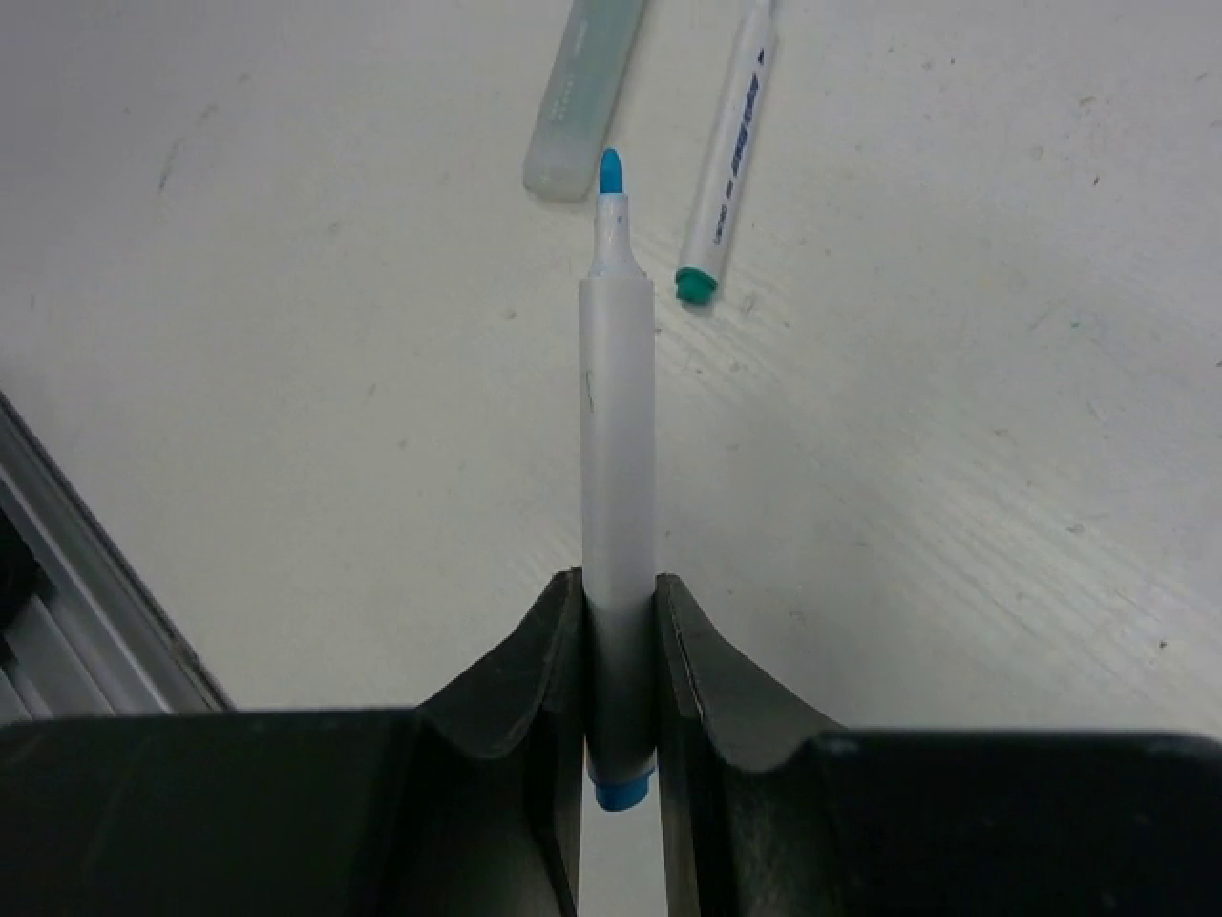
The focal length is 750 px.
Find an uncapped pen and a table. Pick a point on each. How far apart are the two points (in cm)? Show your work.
Uncapped pen: at (615, 421), depth ≈ 11.7 cm
Table: at (955, 478), depth ≈ 19.8 cm
Offset across the image ≈ 8.9 cm
Depth offset = 19.8 - 11.7 = 8.1 cm
Distance = √(offset across the image² + depth offset²) = √(8.9² + 8.1²) = 12.0 cm
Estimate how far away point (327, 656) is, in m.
0.247
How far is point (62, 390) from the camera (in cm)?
30.9
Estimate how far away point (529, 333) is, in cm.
24.4
